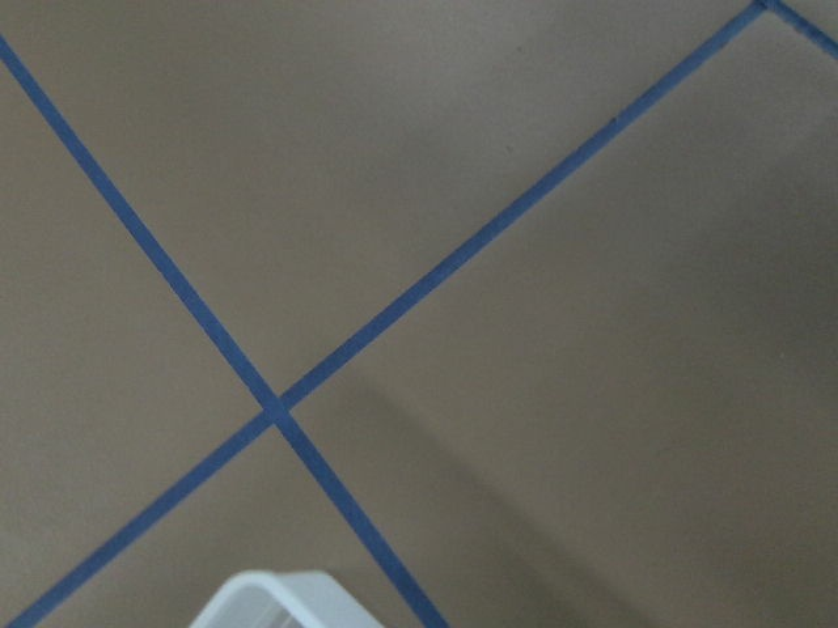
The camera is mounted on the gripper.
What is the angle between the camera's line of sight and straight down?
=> approx. 17 deg
